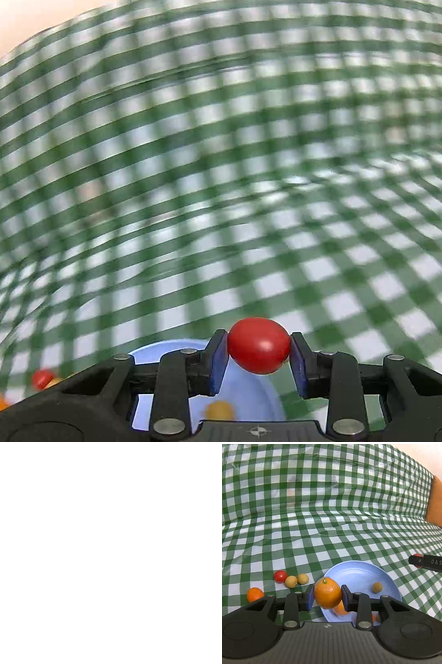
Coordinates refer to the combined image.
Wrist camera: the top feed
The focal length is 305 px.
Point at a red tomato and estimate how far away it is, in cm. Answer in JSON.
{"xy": [258, 351], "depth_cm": 13.3}
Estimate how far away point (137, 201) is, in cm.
52.3
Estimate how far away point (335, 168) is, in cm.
56.2
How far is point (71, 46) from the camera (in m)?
0.356
